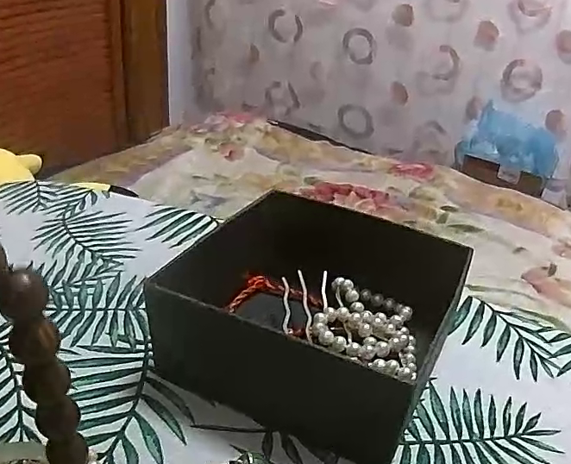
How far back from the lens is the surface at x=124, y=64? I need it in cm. 140.1 centimeters
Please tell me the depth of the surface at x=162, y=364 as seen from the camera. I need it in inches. 10.0 inches
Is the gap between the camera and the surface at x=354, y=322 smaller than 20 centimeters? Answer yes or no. no
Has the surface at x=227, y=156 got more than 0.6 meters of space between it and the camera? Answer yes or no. yes
